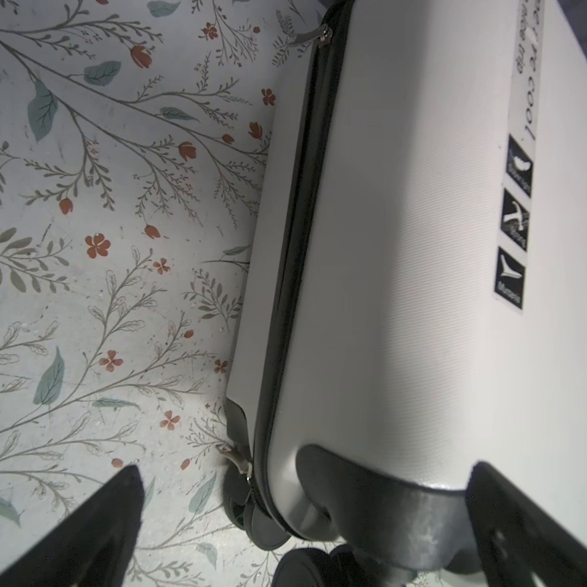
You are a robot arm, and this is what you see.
> Would a camera move just long enough to touch the luggage seen at (x=436, y=335) be too short to touch the black zipper seen at (x=328, y=37)? Answer in JSON.
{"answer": "yes"}
> With the camera turned upside down around its lens axis, which side of the black zipper seen at (x=328, y=37) would the luggage seen at (x=436, y=335) be on, right or left? Answer in JSON.
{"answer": "left"}
> When handing tools across in bottom-to-top image order, which of the luggage seen at (x=436, y=335) or the black zipper seen at (x=328, y=37) passes over last? Answer in JSON.
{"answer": "the black zipper"}
> A curtain is raised over the photo from its bottom edge. Which of the black zipper seen at (x=328, y=37) or the luggage seen at (x=436, y=335) gets covered first? Answer in JSON.
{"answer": "the luggage"}
> If I tell a helper to swap the black zipper seen at (x=328, y=37) with the luggage seen at (x=436, y=335), in which direction would they carry the luggage seen at (x=436, y=335) across the image, left or right? Answer in JSON.
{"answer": "left"}
